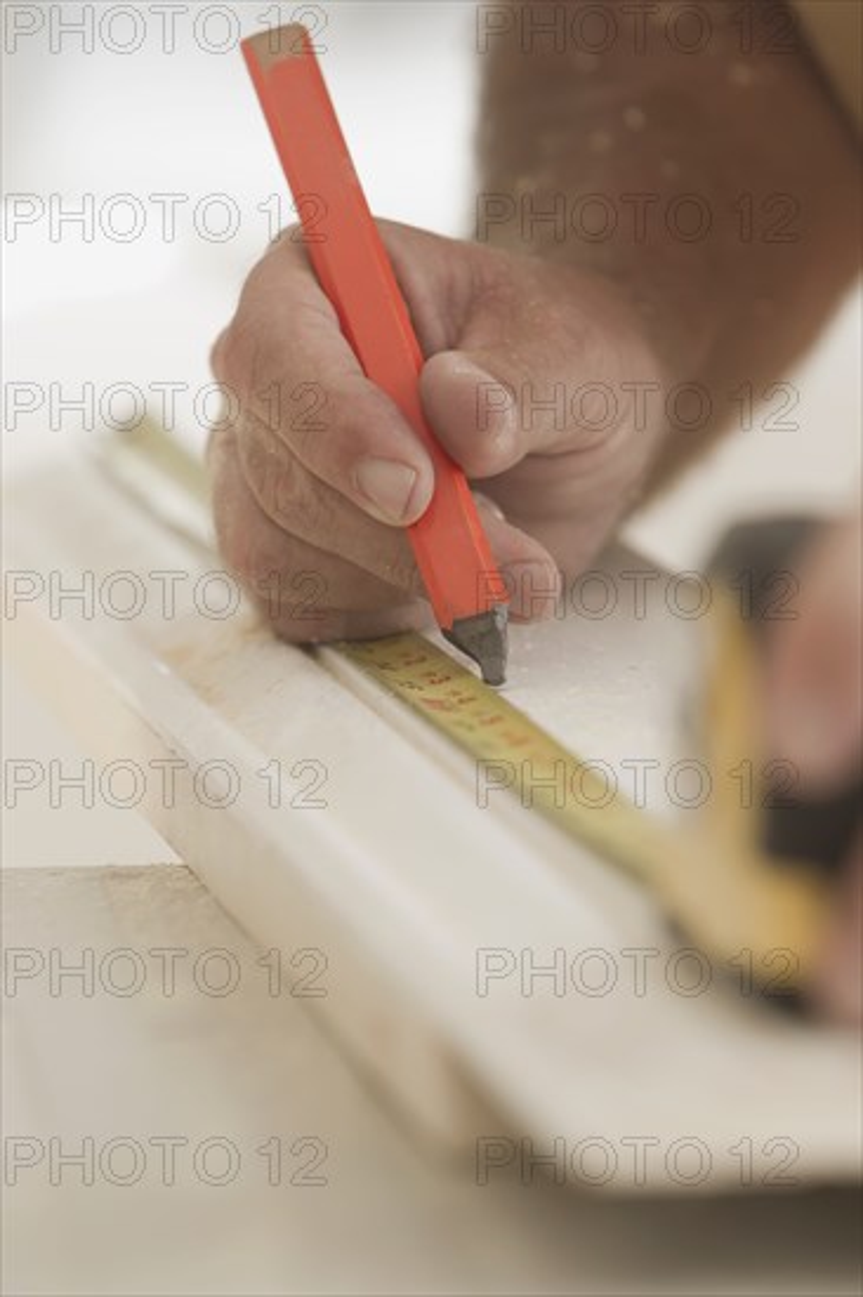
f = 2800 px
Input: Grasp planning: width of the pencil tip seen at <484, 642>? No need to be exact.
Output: About 11 mm.
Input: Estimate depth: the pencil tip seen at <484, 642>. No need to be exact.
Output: About 631 mm.
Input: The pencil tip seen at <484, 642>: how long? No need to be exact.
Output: About 16 mm.
